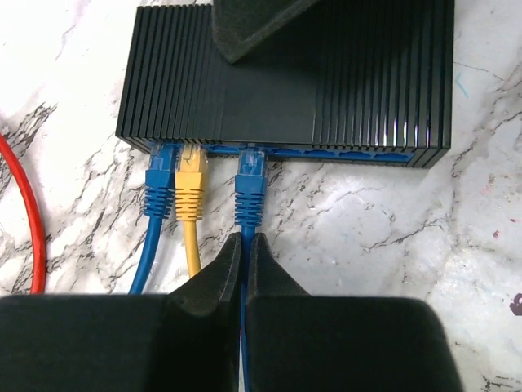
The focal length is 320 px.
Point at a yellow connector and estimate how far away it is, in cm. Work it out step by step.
Location: (191, 180)
Edges: (185, 253), (192, 144)
Span in the image = √((192 - 185)² + (253 - 144)²) = 109 px
True span ≈ 5.0 cm
Distance from the camera = focal length × true span / span in the image = 320 × 5.0 / 109 = 14.7 cm
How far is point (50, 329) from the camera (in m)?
0.032
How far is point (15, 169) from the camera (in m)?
0.177
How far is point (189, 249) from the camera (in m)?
0.147
